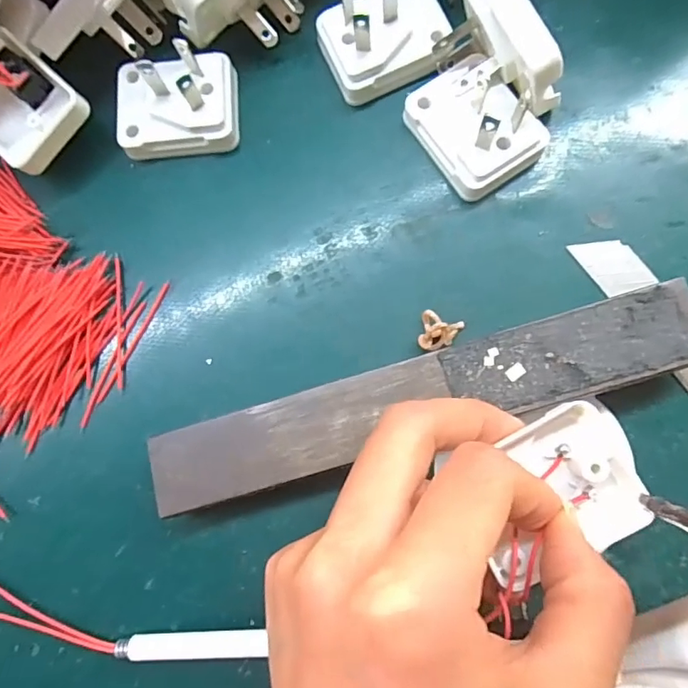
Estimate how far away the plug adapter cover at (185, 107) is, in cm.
20.5
